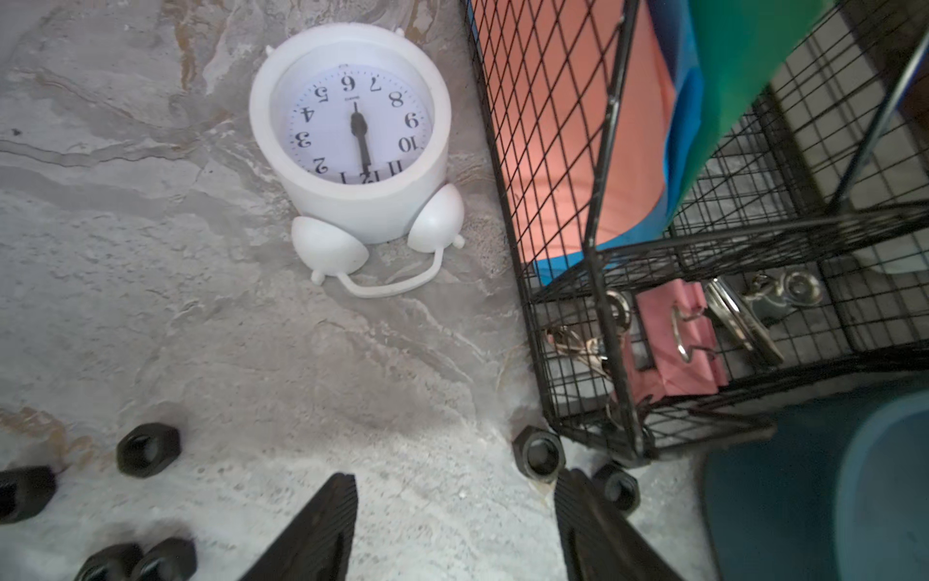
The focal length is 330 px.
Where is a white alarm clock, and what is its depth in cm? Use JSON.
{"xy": [352, 126], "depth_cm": 14.9}
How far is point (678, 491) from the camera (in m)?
0.158
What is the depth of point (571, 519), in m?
0.087
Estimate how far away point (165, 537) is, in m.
0.133
